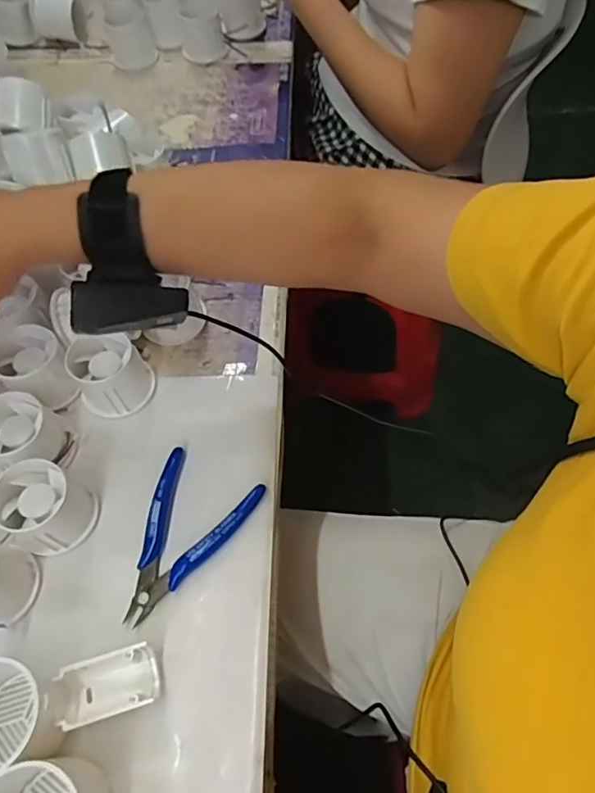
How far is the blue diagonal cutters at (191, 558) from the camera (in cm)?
39.1
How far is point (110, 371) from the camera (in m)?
0.41
